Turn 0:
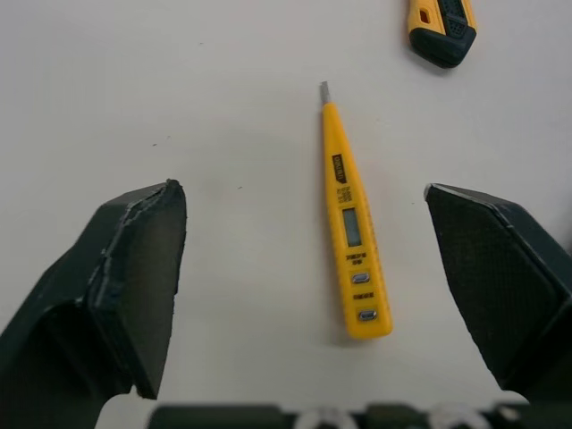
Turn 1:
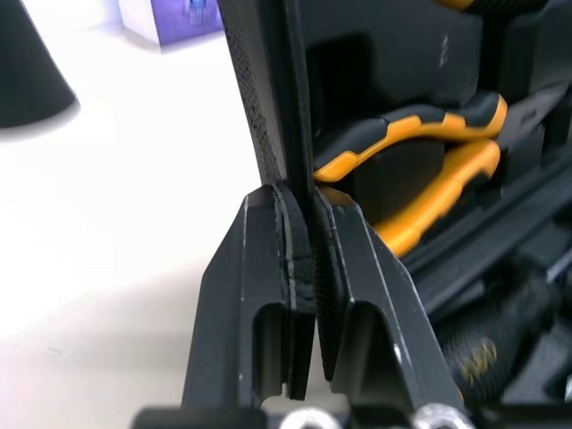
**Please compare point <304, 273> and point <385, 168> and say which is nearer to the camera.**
Point <304, 273>

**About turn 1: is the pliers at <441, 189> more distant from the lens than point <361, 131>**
Yes

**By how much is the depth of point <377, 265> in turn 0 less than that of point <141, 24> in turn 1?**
32.2 cm

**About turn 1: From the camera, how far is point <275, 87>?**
Roughly 7.3 cm

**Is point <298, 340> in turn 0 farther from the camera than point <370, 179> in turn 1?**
Yes

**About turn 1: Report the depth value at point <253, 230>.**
Roughly 6.9 cm

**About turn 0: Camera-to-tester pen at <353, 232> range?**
Roughly 14.2 cm

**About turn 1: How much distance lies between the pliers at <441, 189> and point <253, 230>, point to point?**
Roughly 7.4 cm

